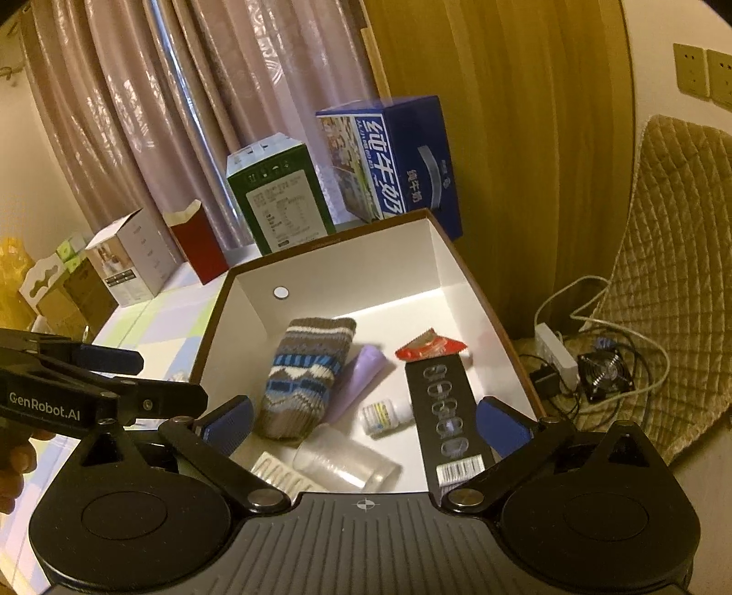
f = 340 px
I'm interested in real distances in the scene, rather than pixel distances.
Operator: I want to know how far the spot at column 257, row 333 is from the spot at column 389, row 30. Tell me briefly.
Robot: 52.1 cm
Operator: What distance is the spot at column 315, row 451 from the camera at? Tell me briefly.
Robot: It's about 27.9 cm away.
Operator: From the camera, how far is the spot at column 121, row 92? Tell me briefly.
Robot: Around 105.0 cm.
